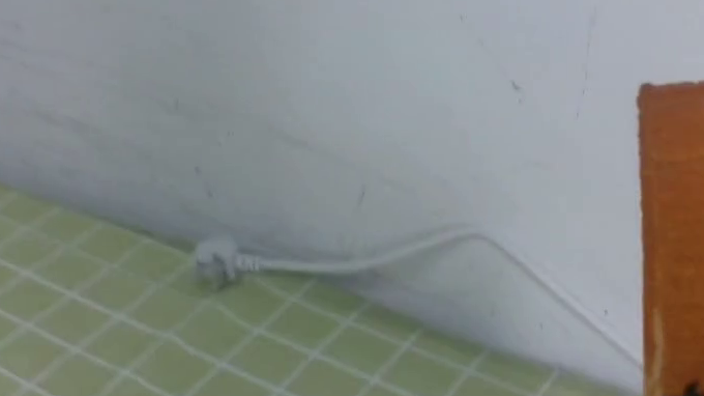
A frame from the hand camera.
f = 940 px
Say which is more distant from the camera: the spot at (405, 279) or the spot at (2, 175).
the spot at (2, 175)
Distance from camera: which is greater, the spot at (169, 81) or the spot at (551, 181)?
the spot at (169, 81)
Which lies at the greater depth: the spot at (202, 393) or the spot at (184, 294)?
the spot at (184, 294)
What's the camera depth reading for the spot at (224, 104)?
27.2 inches
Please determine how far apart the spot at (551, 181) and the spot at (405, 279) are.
6.0 inches
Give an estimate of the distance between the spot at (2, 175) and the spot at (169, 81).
10.9 inches
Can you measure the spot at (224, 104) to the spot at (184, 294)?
5.9 inches
